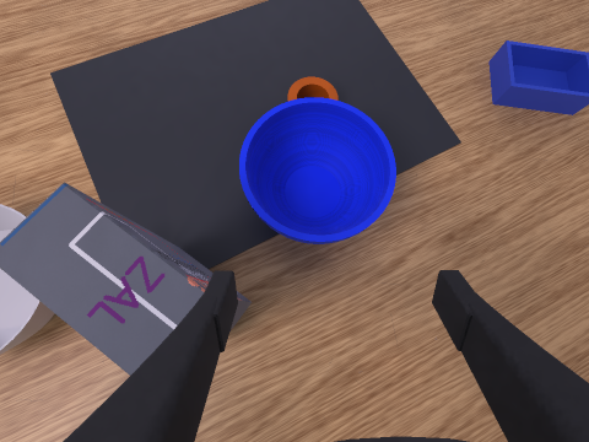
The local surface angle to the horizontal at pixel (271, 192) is 48°.
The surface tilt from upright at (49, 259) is 90°.
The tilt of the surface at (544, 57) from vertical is 0°.
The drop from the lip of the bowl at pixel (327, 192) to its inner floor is 6cm.
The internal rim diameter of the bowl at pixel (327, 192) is 11cm.
